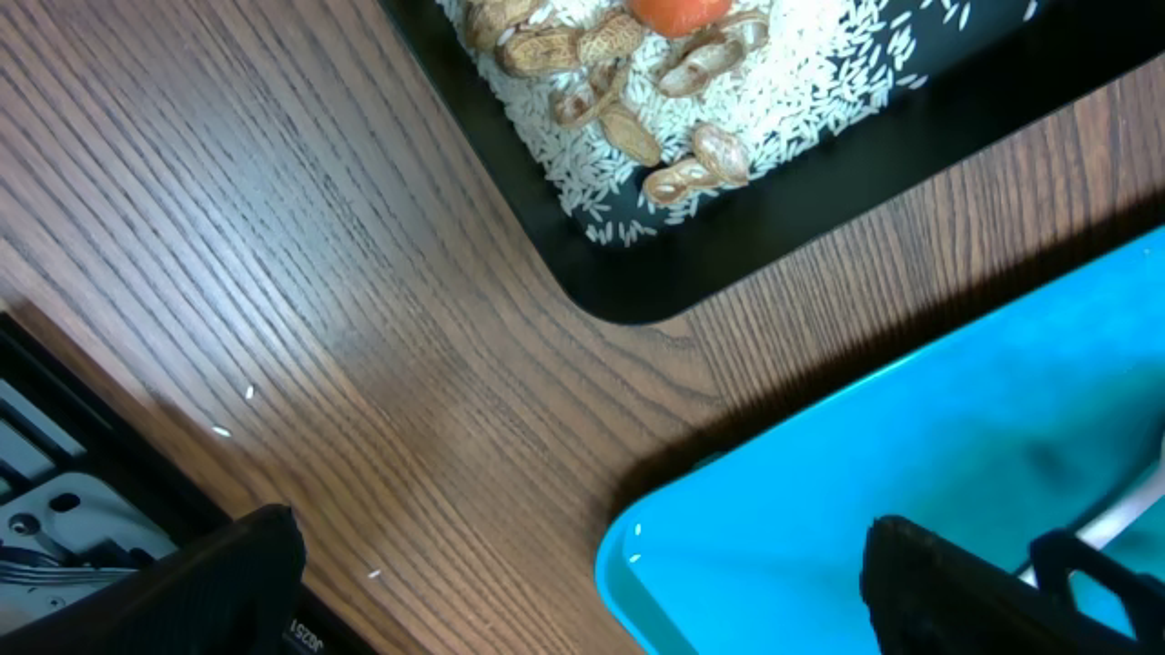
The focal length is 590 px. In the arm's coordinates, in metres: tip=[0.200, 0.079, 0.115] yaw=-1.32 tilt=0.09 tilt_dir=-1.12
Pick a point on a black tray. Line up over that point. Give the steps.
Black tray: at (1013, 70)
Spot straight below the gripper: (551, 277)
Offset right in the image ~ 0.136 m
Offset up in the image ~ 0.067 m
Image right, in the arm's axes = (cos(yaw), sin(yaw)) = (cos(-1.32), sin(-1.32)) = (0.248, -0.969)
Image up, in the arm's axes = (-sin(yaw), cos(yaw)) = (0.969, 0.248)
Move = offset right * image right + offset up * image up = 0.136 * (0.248, -0.969) + 0.067 * (0.969, 0.248) = (0.099, -0.115) m
New position = tip + move = (0.200, 0.079) + (0.099, -0.115) = (0.299, -0.036) m
Length of the move = sqrt(0.099**2 + (-0.115)**2) = 0.152 m
Lined up to begin with (within 0.02 m)? 0.152 >= 0.02, so no
